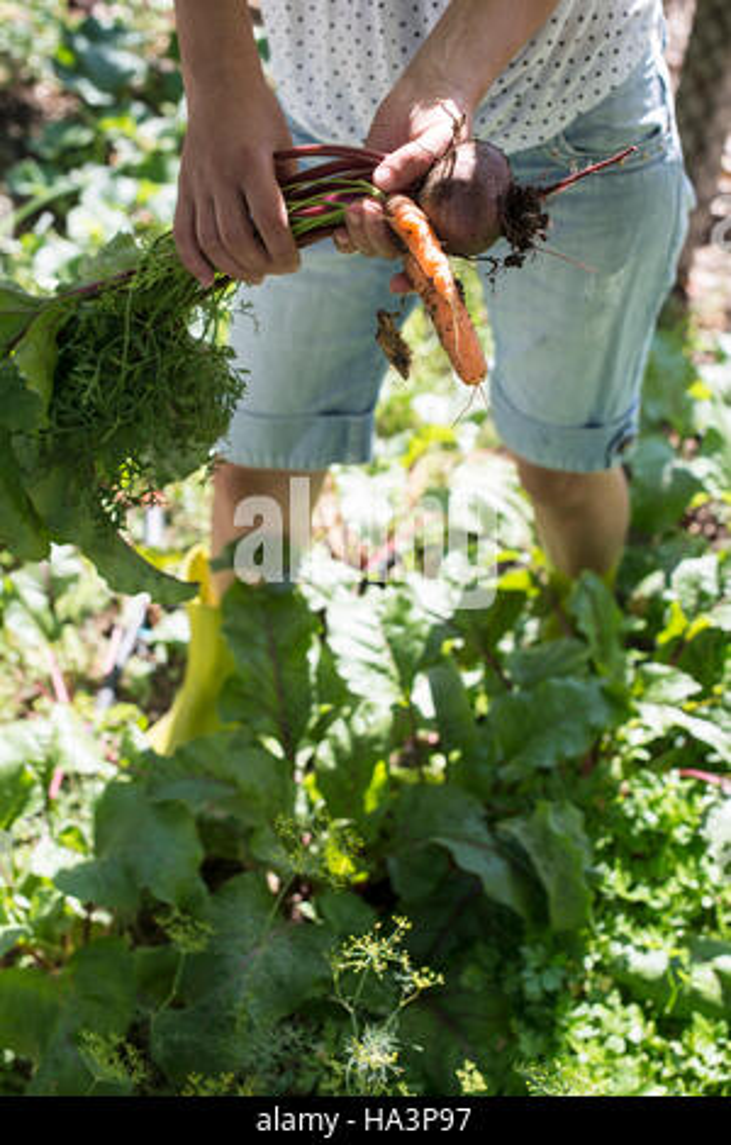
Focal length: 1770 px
Which is closest to the camera between pixel (x=498, y=529) and the orange carrot?
orange carrot
Determine whether pixel (x=1, y=768) or the beetroot @ (x=488, y=200) is closer to the camera.
beetroot @ (x=488, y=200)
Looking at this photo, what's the depth of the light blue denim shorts in meters? Digits only.
1.63
